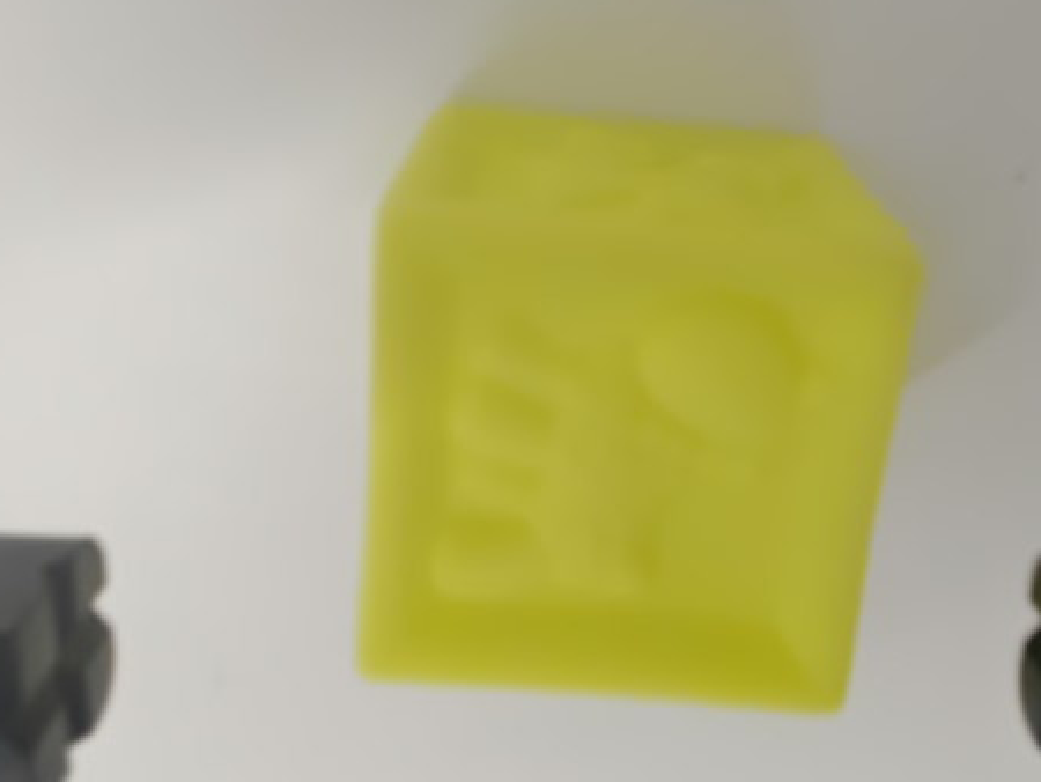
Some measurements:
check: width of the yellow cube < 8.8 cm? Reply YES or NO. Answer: YES.
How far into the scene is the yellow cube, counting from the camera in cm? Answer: 11.5
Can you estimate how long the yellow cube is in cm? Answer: 7.3
